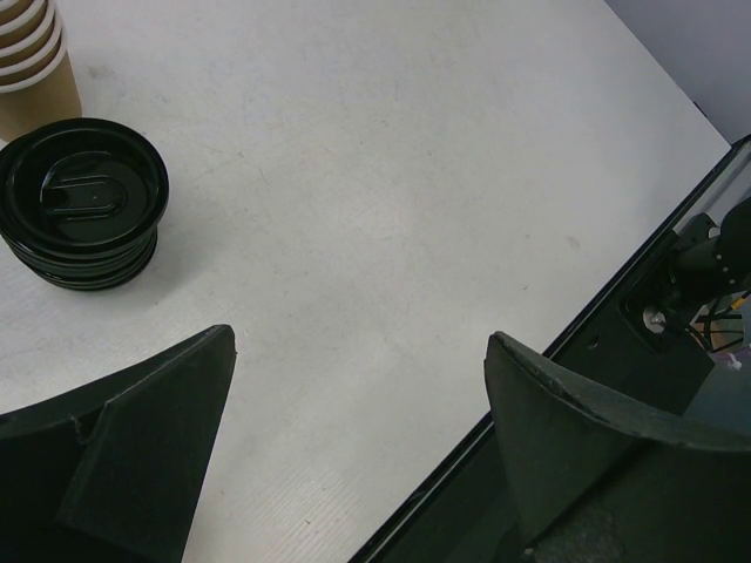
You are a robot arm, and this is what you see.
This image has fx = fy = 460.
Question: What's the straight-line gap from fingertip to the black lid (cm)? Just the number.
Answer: 23.1

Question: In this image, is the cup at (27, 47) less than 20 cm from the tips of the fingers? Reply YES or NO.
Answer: NO

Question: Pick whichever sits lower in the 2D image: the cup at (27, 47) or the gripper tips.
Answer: the gripper tips

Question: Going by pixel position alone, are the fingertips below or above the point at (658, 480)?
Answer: above

